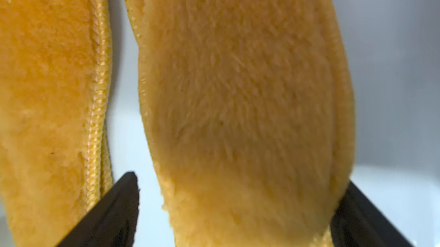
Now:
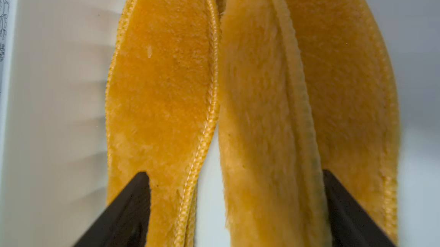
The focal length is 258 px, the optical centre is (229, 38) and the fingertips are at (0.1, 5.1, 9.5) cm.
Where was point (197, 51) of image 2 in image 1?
out of view
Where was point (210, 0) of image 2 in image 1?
out of view
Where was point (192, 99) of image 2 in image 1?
[74, 42]
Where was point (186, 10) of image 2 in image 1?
out of view
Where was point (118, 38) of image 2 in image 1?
out of view
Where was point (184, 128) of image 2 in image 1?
[69, 79]
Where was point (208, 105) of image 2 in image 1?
[95, 46]
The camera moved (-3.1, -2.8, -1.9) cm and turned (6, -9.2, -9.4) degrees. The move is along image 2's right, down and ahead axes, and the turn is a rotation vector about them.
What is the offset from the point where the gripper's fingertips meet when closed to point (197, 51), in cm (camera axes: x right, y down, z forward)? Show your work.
Match in image 1: out of view, so can't triangulate
Depth ~ 14.8 cm
Right of the camera = (x - centre x) * depth / focal length = (197 - 229) * 14.8 / 258 = -1.8 cm
Down from the camera = (y - centre y) * depth / focal length = (51 - 38) * 14.8 / 258 = 0.7 cm
From the fingertips = (right, down, depth) - fingertips = (-1.8, 0.7, 14.8) - (0.1, 5.1, 9.5) = (-1.9, -4.4, 5.3) cm
Would closing now pinch that exact spot? no
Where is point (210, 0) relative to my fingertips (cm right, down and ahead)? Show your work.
Match in image 1: out of view, so can't triangulate
Depth ~ 14.6 cm
Right of the camera ~ -1.1 cm
Down from the camera ~ -2.0 cm
From the fingertips = (right, down, depth) - fingertips = (-1.1, -2.0, 14.6) - (0.1, 5.1, 9.5) = (-1.2, -7.1, 5.1) cm
Would closing now pinch that exact spot? no
